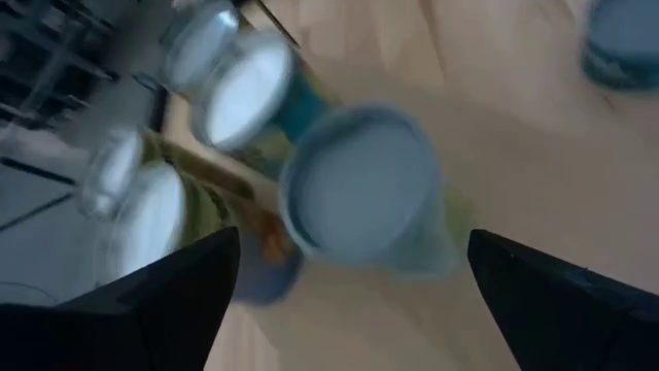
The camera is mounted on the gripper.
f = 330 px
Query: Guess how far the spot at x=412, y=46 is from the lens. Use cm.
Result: 30.2 cm from the camera.
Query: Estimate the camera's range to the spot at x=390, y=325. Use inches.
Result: I'd say 7.2 in.
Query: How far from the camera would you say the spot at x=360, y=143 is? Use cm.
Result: The spot at x=360, y=143 sits about 14.2 cm away.
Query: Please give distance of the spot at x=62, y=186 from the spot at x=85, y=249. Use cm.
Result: Best guess: 99.3 cm.
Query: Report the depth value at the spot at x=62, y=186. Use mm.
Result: Looks like 2865 mm.
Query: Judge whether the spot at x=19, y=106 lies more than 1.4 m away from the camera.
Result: Yes
